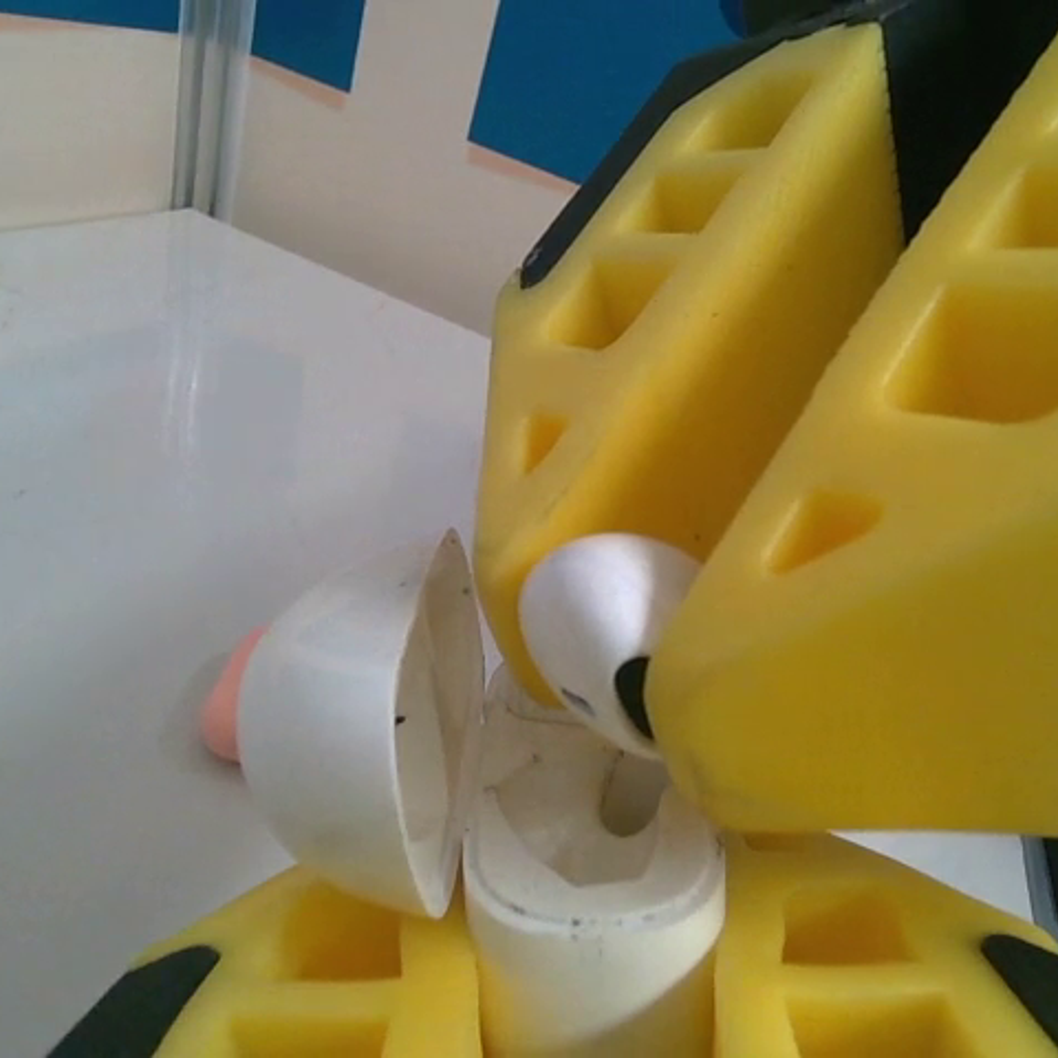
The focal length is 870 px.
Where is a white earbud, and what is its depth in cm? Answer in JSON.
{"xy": [600, 596], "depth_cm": 5.7}
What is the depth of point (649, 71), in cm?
64.1
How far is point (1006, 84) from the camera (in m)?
0.09
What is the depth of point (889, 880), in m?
0.07
